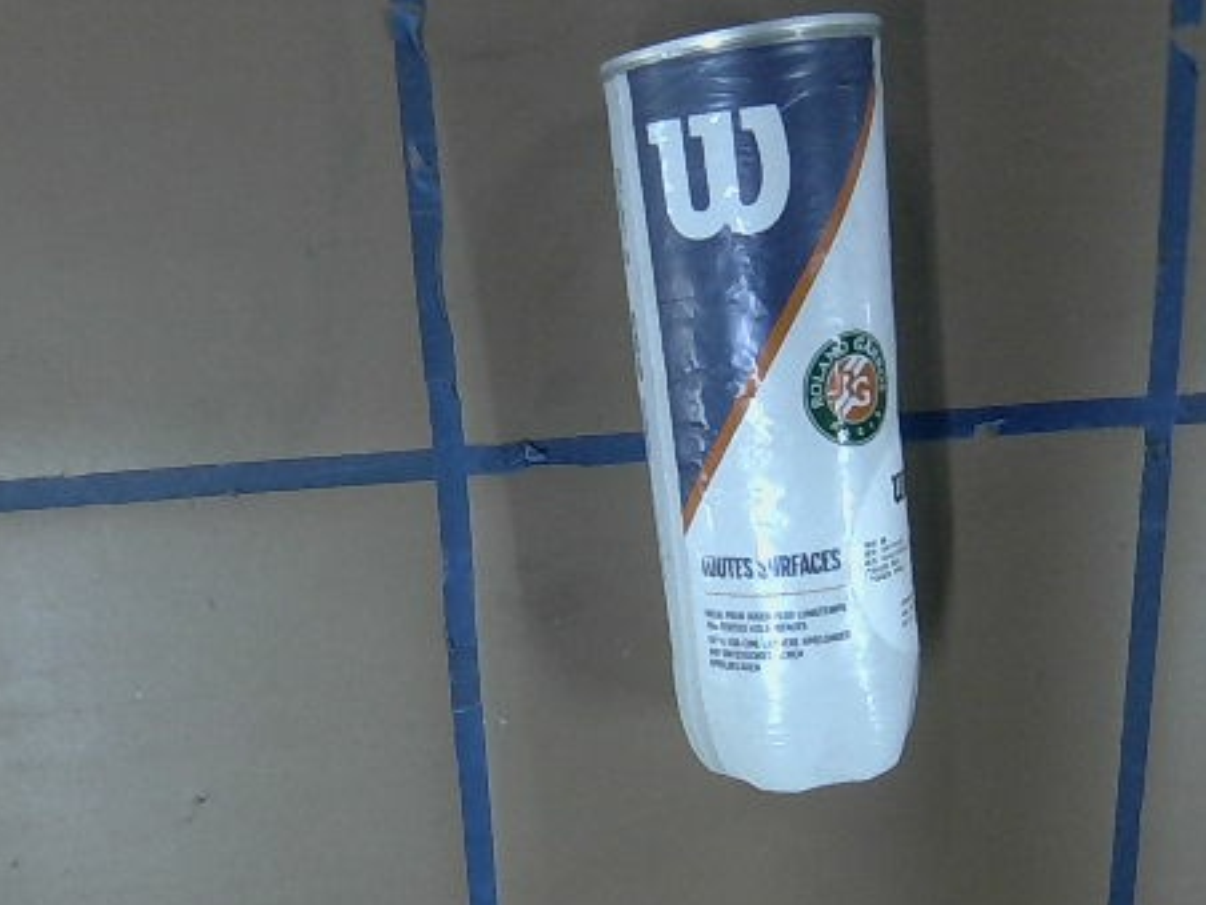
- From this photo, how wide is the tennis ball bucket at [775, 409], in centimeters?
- Somewhere near 7 cm.
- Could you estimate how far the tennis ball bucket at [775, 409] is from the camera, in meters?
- It's 0.33 m away.
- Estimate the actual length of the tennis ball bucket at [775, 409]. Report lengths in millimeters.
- Roughly 208 mm at its longest.
